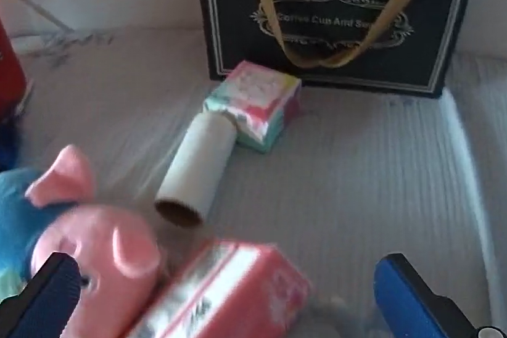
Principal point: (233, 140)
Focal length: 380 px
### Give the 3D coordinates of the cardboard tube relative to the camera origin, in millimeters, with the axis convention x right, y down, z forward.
[-27, 17, 316]

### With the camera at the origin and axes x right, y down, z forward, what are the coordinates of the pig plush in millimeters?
[-81, 66, 226]

